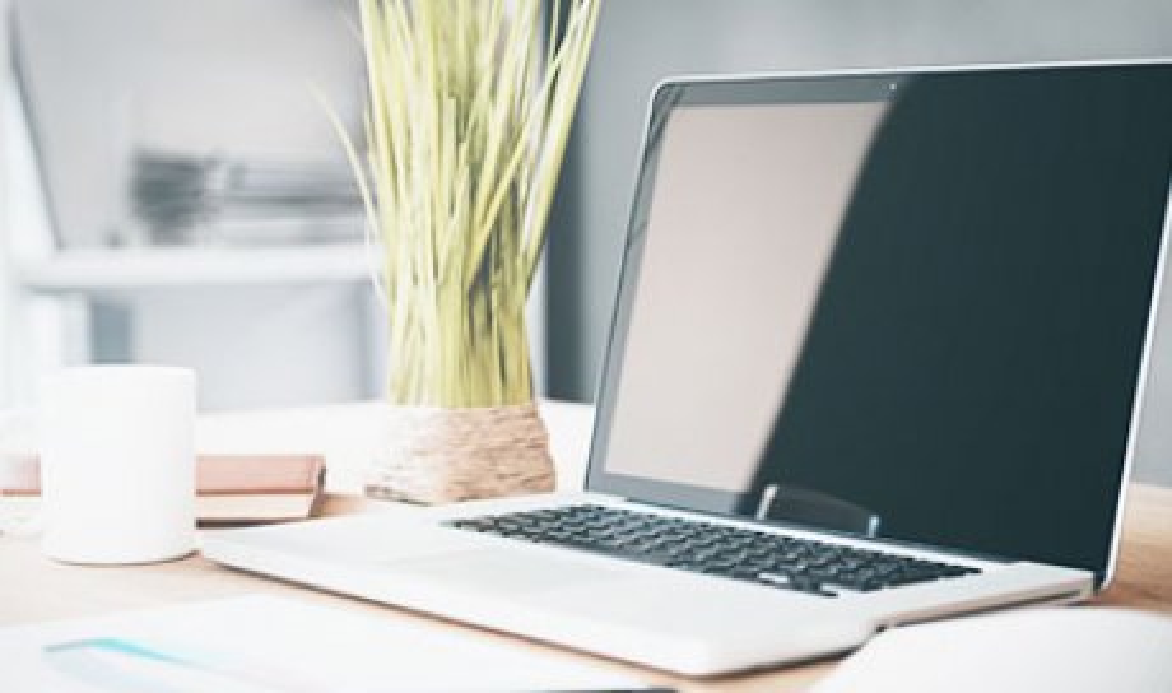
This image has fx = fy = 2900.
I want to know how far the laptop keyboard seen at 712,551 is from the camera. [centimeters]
roughly 139.5cm

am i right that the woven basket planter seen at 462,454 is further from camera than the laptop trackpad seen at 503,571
yes

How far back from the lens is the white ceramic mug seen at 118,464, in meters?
roughly 1.460m

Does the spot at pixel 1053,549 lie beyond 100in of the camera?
no

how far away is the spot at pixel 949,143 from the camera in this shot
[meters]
roughly 1.478m

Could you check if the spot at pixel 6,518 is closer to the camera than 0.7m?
no

